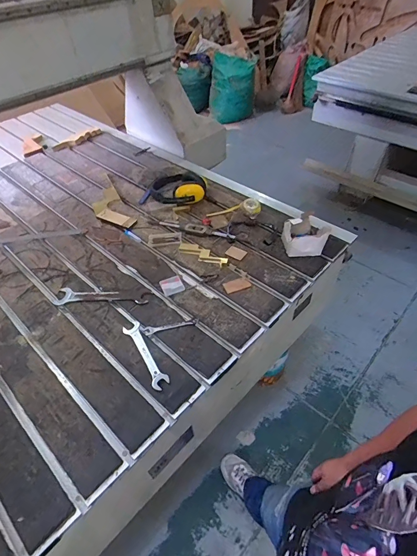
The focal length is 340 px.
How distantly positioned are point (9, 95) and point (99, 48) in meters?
0.34

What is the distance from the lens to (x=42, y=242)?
1.05 m

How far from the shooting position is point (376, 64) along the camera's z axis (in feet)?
6.42

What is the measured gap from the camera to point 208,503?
118.3cm

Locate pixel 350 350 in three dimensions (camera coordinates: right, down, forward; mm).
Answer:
(661, 337, 1577)

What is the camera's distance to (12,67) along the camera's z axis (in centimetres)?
99.0

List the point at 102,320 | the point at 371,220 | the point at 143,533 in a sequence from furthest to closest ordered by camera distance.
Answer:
the point at 371,220 → the point at 143,533 → the point at 102,320

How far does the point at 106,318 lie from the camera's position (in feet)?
2.75

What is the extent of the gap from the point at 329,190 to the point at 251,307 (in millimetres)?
1922

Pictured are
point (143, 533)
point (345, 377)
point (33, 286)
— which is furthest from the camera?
point (345, 377)

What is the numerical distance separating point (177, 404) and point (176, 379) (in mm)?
55

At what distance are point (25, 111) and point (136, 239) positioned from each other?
1.33m

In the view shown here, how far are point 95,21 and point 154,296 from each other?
89.6cm

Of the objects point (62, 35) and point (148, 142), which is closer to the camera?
point (62, 35)

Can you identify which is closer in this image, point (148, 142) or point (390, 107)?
point (148, 142)

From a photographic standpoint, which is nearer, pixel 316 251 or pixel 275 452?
pixel 316 251

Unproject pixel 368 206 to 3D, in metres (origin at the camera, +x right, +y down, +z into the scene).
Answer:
(1.025, -0.462, 2.174)

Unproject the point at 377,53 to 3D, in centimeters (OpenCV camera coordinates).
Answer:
(99.2, -131.7, 198.6)

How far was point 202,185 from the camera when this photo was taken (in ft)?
3.72

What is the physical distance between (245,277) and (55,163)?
1005 mm

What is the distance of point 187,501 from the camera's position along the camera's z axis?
1.20 meters

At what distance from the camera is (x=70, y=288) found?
2.975 feet

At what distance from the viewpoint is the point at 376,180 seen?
2.07 metres
